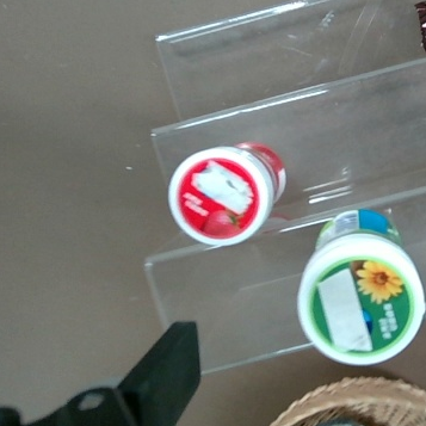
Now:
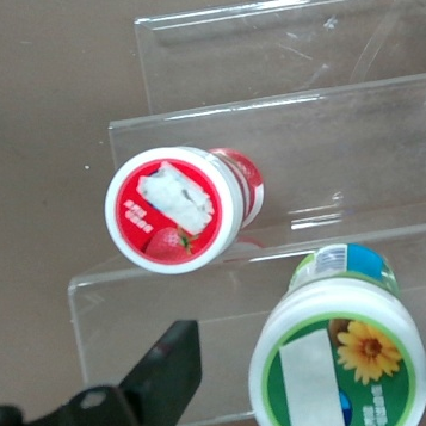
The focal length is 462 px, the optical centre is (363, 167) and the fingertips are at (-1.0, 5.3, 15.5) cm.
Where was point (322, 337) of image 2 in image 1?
[346, 274]
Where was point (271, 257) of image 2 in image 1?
[298, 226]
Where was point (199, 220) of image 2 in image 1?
[242, 202]
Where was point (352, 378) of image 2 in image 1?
[370, 300]
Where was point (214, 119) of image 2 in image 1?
[237, 119]
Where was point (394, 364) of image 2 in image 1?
[398, 288]
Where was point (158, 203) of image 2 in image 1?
[209, 193]
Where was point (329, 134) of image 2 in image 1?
[334, 121]
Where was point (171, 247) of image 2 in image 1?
[223, 225]
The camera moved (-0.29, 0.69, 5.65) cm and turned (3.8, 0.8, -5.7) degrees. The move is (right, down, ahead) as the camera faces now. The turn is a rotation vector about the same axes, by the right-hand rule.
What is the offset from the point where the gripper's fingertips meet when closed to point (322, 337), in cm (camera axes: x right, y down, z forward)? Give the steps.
Match in image 1: (346, 274)
Lens distortion: small
Without the rotation = (346, 274) rotated by (-3.8, -0.8, 5.7) degrees = (327, 304)
Disparity in y = 304 - 337 = -33 px
Pixels from centre = 304 - 167 = 137 px
Depth = (focal length * move down - pixels from centre * move ahead) / disparity = (462 * 0.69 - 137 * 5.65) / (-33) = (318.78 - 774.05) / (-33) = -455.27 / (-33) = 13.8 cm
Right of the camera = (x - centre x) * depth / focal length = (322 - 363) * 13.8 / 462 = -1.2 cm
Down from the camera = (y - centre y) * depth / focal length = (337 - 167) * 13.8 / 462 = 5.1 cm
From the fingertips = (right, down, depth) - fingertips = (-1.2, 5.1, 13.8) - (-1.0, 5.3, 15.5) = (-0.2, -0.2, -1.7) cm
Between the fingers? yes
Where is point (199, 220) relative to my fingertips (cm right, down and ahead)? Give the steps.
Match in image 1: (242, 202)
Lens distortion: small
Without the rotation = (242, 202) rotated by (-3.8, -0.8, 5.7) degrees = (230, 220)
Disparity in x = 230 - 199 = 31 px
Pixels from centre = 230 - 363 = -133 px
Depth = (focal length * move right - pixels from centre * move ahead) / disparity = (462 * (-0.29) - (-133) * 5.65) / 31 = (-133.98 - (-751.45)) / 31 = 617.47 / 31 = 19.9 cm
Right of the camera = (x - centre x) * depth / focal length = (199 - 363) * 19.9 / 462 = -7.1 cm
Down from the camera = (y - centre y) * depth / focal length = (220 - 167) * 19.9 / 462 = 2.3 cm
From the fingertips = (right, down, depth) - fingertips = (-7.1, 2.3, 19.9) - (-1.0, 5.3, 15.5) = (-6.1, -3.0, 4.4) cm
Between the fingers? no
